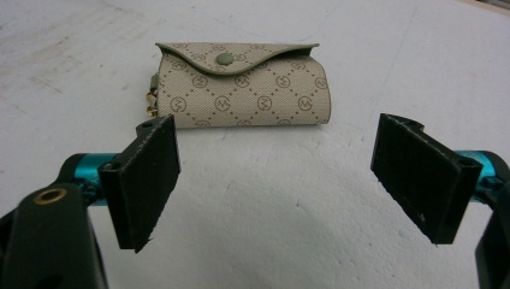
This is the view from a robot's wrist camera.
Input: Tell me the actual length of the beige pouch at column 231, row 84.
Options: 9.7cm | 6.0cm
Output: 9.7cm
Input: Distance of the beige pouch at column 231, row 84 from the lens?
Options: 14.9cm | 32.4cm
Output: 14.9cm
